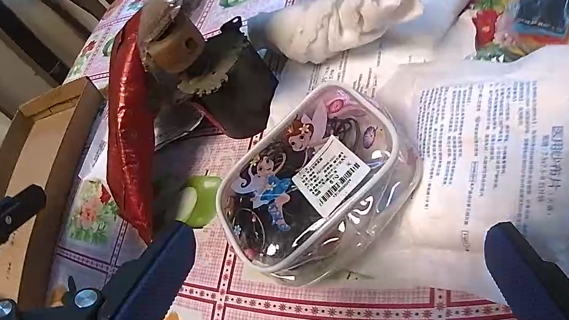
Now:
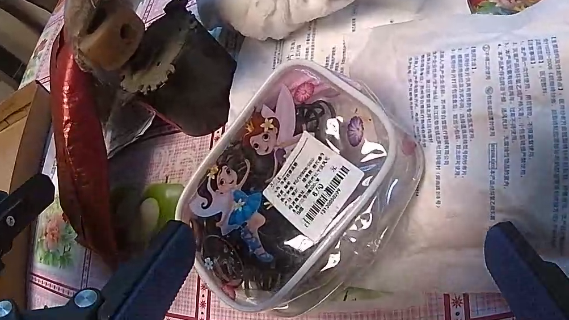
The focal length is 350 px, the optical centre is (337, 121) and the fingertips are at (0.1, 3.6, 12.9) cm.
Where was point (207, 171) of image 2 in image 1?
[250, 160]
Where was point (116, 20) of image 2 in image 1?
[183, 33]
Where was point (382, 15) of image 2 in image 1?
[402, 50]
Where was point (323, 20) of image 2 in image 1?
[354, 50]
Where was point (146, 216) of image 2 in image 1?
[184, 201]
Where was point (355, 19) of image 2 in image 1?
[380, 51]
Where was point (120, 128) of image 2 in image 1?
[169, 126]
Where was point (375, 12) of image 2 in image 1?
[397, 47]
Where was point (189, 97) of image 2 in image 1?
[235, 104]
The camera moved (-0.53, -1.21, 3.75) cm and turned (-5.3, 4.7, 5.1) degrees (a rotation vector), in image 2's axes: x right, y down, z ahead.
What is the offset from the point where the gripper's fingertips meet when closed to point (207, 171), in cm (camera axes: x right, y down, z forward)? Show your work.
In image 1: (250, 160)
Lens distortion: small
Corrected for the turn = (250, 160) rotated by (5.3, -4.7, -5.1) degrees = (222, 137)
Parallax in y = 137 - 171 = -34 px
Pixels from centre = 137 - 121 = 16 px
Depth = (focal length × move down - pixels from centre × move ahead) / parallax = (350 × (-1.21) - 16 × 3.75) / (-34) = (-423.5 - 60) / (-34) = -483.5 / (-34) = 14.2 cm
Right of the camera ≈ -5.6 cm
Down from the camera ≈ 2.2 cm
Offset = (right, down, depth) - fingertips = (-5.6, 2.2, 14.2) - (0.1, 3.6, 12.9) = (-5.7, -1.4, 1.3) cm
Would the fingertips close on that exact spot? no
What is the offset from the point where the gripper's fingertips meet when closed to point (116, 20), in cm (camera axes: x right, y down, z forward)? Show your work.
In image 1: (183, 33)
Lens distortion: too large to triangulate
Depth ≈ 14.2 cm
Right of the camera ≈ -10.9 cm
Down from the camera ≈ -5.0 cm
Offset = (right, down, depth) - fingertips = (-10.9, -5.0, 14.2) - (0.1, 3.6, 12.9) = (-11.0, -8.6, 1.3) cm
Would the fingertips close on that exact spot? no
